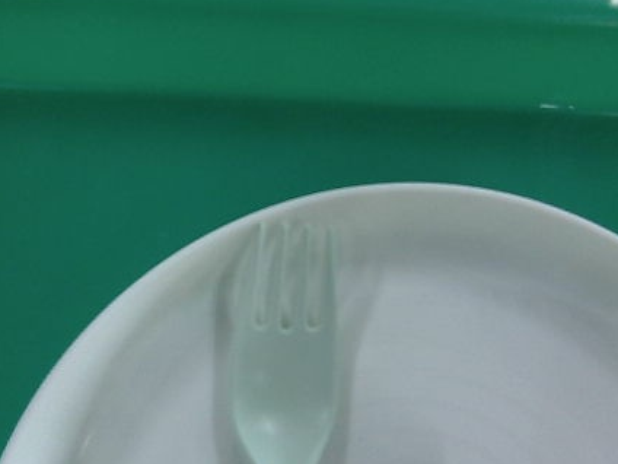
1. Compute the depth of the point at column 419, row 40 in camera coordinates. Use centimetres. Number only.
15.1
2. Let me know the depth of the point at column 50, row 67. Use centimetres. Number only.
16.1
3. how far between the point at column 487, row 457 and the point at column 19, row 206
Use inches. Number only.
5.0
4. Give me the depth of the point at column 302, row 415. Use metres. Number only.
0.153
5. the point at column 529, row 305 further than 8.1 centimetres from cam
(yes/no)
yes
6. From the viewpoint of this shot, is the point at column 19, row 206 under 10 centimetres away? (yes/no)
no
